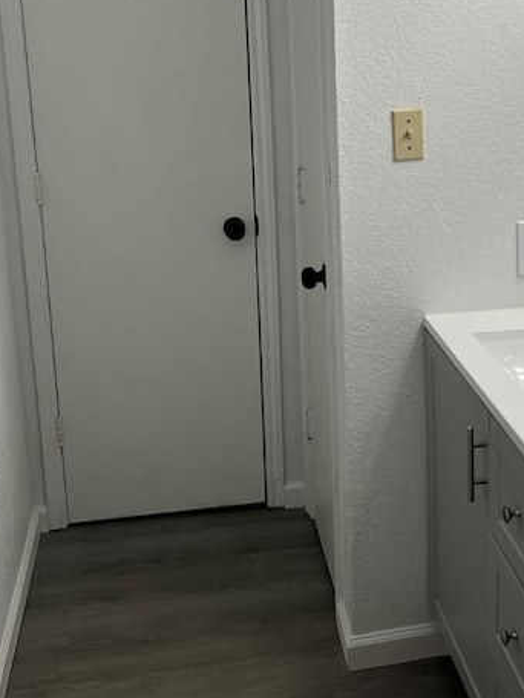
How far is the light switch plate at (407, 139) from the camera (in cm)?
230.1
